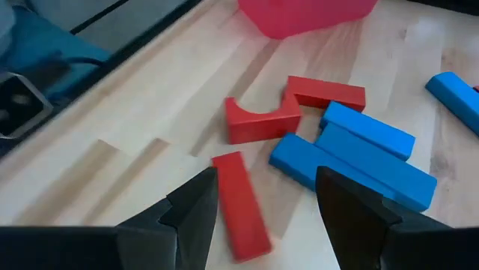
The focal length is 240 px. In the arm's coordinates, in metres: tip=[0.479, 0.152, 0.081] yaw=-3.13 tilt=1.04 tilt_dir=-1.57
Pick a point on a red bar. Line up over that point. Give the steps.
Red bar: at (241, 204)
Going straight down, the gripper lands at: (258, 225)
Offset right in the image ≈ -0.011 m
Offset up in the image ≈ 0.014 m
Image right, in the arm's axes = (cos(yaw), sin(yaw)) = (cos(-3.13), sin(-3.13)) = (-1.000, -0.012)
Image up, in the arm's axes = (-sin(yaw), cos(yaw)) = (0.012, -1.000)
Move = offset right × image right + offset up × image up = -0.011 × (-1.000, -0.012) + 0.014 × (0.012, -1.000) = (0.011, -0.014) m
New position = tip + move = (0.479, 0.152) + (0.011, -0.014) = (0.490, 0.138) m
Distance to move = √(0.011² + (-0.014)²) = 0.018 m
Lined up before moving (within 0.02 m)? 0.018 < 0.02, so yes
